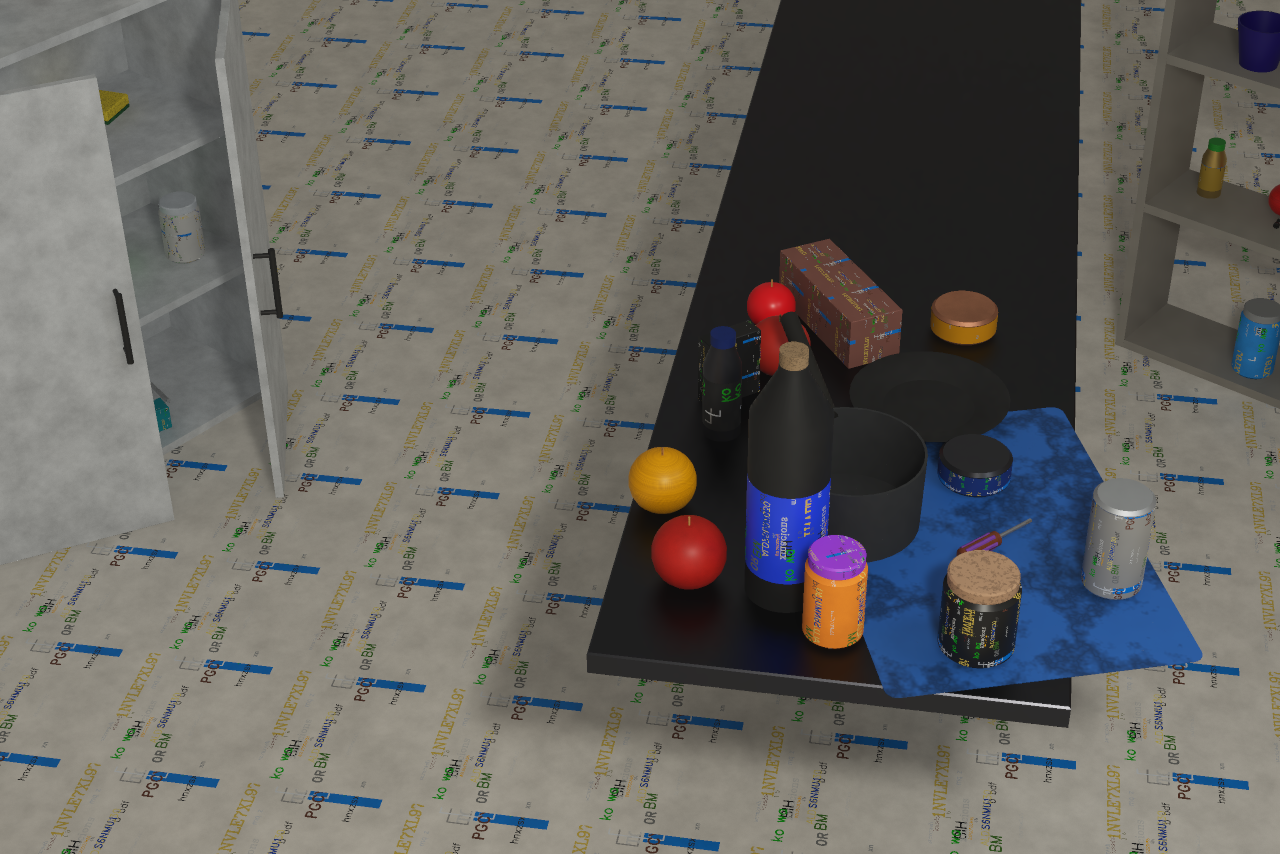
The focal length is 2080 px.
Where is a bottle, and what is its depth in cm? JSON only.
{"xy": [786, 481], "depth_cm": 214.1}
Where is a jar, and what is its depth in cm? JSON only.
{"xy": [835, 592], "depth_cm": 214.2}
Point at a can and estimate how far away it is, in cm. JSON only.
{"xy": [1118, 538], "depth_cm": 220.1}
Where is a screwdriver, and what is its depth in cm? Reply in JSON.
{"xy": [989, 540], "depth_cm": 231.2}
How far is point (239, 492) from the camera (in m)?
3.602
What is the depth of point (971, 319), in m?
2.651
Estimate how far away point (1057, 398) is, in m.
2.568
